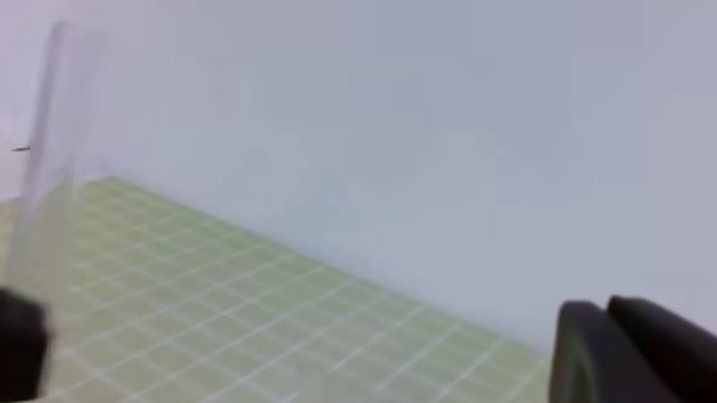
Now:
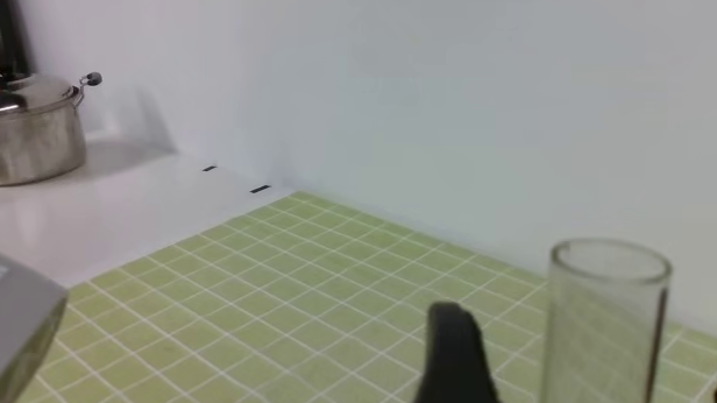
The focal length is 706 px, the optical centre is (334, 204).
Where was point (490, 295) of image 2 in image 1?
[273, 272]
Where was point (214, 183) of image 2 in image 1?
[27, 162]
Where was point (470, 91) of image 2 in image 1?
[275, 94]
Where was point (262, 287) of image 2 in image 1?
[60, 251]
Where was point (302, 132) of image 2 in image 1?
[121, 120]
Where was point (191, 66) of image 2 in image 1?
[17, 47]
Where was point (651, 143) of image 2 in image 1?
[409, 150]
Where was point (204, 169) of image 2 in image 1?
[18, 149]
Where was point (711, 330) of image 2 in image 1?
[445, 308]
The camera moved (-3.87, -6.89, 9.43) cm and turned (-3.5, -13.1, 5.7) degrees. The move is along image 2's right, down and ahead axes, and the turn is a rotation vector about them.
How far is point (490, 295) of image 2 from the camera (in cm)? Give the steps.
Same point in image 1: (273, 272)
Lens distortion: small
Corrected for the turn = (273, 272) rotated by (3.5, 13.1, -5.7) degrees = (440, 227)
Parallax in y = 227 - 295 = -68 px
Pixels from centre = 227 - 204 = 23 px
Depth = (focal length * move down - pixels from centre * move ahead) / parallax = (706 * (-6.89) - 23 * 9.43) / (-68) = (-4864.34 - 216.89) / (-68) = -5081.23 / (-68) = 74.7 cm
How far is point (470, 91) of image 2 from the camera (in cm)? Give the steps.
Same point in image 1: (275, 94)
Lens distortion: small
Corrected for the turn = (275, 94) rotated by (3.5, 13.1, -5.7) degrees = (424, 47)
Parallax in x = 424 - 470 = -46 px
Pixels from centre = 424 - 334 = 90 px
Depth = (focal length * move right - pixels from centre * move ahead) / parallax = (706 * (-3.87) - 90 * 9.43) / (-46) = (-2732.22 - 848.7) / (-46) = -3580.92 / (-46) = 77.8 cm
